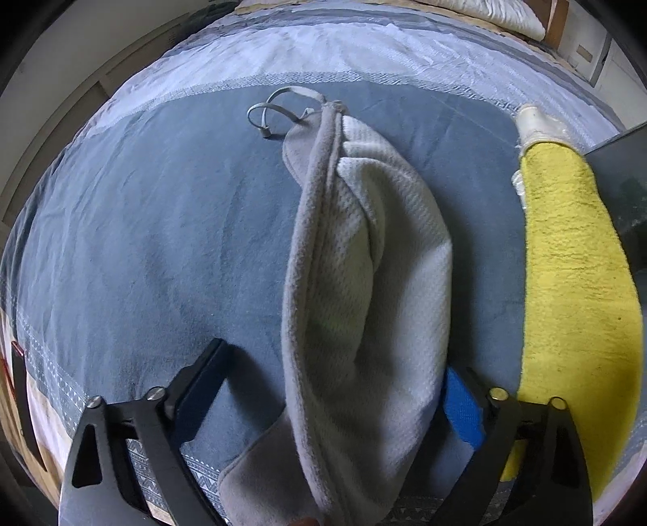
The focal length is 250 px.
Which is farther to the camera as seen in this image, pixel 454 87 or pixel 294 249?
pixel 454 87

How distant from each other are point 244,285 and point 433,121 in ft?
0.52

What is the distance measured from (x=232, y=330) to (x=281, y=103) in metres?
0.16

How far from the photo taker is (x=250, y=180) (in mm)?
126

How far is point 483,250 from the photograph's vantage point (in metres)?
0.10

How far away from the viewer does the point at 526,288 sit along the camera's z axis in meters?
0.09

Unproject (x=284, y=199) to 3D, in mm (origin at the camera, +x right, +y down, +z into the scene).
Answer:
(-20, -38, 119)

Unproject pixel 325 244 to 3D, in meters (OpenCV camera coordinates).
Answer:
(0.000, -0.009, 0.070)

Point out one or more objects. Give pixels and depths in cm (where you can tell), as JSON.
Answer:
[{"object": "blue bedspread", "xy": [161, 242], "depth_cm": 11.8}, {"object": "yellow cloth", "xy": [566, 263]}]

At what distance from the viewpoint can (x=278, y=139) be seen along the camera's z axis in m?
0.14

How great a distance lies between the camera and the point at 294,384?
0.06 meters

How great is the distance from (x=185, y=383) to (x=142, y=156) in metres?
0.20

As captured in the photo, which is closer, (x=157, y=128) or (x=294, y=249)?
(x=294, y=249)

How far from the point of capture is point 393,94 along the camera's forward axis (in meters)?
0.15

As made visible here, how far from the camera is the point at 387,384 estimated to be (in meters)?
0.08

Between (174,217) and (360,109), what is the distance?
13.9cm

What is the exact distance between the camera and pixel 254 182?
0.410ft

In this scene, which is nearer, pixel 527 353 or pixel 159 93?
pixel 527 353
